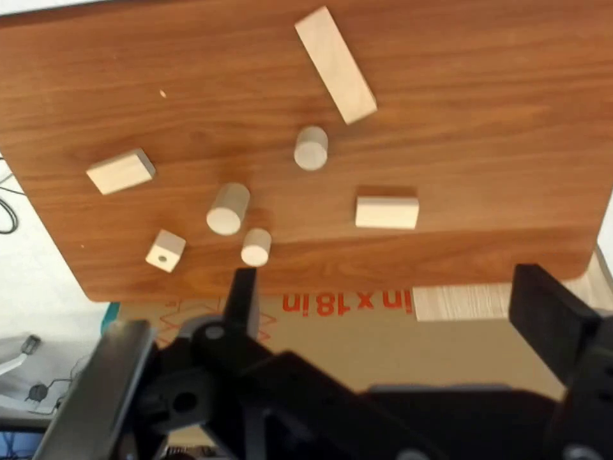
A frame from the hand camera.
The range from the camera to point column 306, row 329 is 558 mm.
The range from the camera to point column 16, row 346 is 2055 mm.
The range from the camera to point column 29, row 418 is 1942 mm.
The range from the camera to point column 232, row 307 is 126 mm.
